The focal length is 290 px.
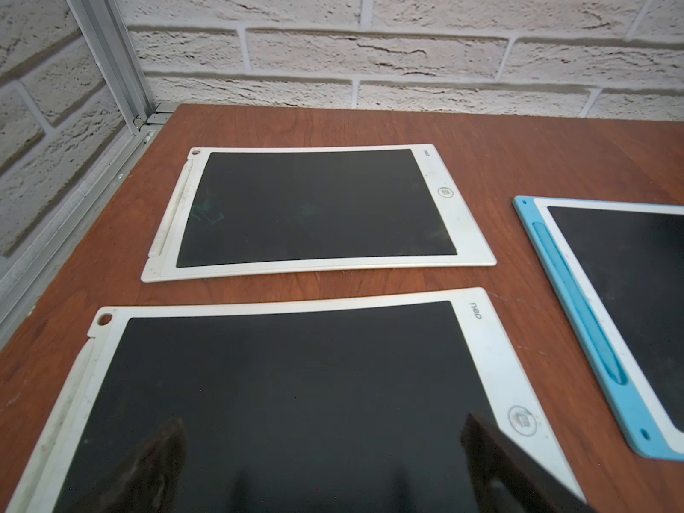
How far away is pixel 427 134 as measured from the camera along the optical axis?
352 millimetres

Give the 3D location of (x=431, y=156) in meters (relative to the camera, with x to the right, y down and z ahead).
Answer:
(0.096, -0.100, 0.317)

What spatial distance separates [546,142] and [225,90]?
40.4 centimetres

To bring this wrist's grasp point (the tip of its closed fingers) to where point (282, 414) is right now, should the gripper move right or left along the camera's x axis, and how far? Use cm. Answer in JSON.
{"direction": "left", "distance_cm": 2.7}

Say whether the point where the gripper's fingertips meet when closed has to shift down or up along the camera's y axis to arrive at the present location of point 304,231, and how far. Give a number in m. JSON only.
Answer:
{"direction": "up", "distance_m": 0.072}

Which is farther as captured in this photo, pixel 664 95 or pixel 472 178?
pixel 664 95

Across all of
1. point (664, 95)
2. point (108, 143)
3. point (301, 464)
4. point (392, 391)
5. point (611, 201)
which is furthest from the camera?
point (664, 95)

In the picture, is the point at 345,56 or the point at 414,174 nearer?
the point at 414,174

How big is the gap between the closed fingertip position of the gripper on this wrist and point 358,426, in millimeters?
62

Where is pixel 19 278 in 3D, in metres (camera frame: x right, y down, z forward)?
(-0.269, 0.017, 0.226)

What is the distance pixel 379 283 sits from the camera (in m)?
0.205

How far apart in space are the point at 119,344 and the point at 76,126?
0.795 feet

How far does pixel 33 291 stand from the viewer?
22.6 centimetres

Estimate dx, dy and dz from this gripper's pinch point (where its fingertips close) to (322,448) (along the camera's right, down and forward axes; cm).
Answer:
(-0.5, 3.6, 4.6)

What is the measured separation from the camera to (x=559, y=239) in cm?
23.8

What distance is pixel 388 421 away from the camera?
0.149 m

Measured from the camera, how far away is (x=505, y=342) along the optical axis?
0.592ft

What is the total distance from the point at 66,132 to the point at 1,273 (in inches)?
5.37

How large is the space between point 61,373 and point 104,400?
0.038 m

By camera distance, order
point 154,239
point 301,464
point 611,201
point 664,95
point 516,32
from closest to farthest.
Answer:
1. point 301,464
2. point 154,239
3. point 611,201
4. point 516,32
5. point 664,95

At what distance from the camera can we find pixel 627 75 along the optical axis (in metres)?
0.371

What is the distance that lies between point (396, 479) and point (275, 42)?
416mm

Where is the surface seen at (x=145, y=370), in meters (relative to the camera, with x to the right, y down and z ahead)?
(-0.114, 0.062, 0.160)

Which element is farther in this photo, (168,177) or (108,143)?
(108,143)

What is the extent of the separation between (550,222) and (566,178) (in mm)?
83

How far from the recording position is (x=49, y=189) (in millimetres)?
254

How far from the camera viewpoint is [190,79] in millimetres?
379
